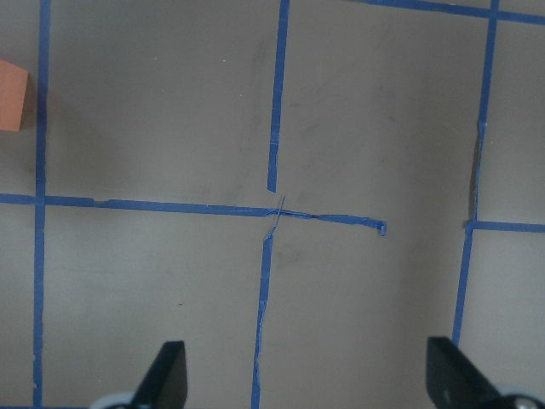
Prompt: Do you know how far the fingertips are from the orange block in mm? Number only.
Response: 389

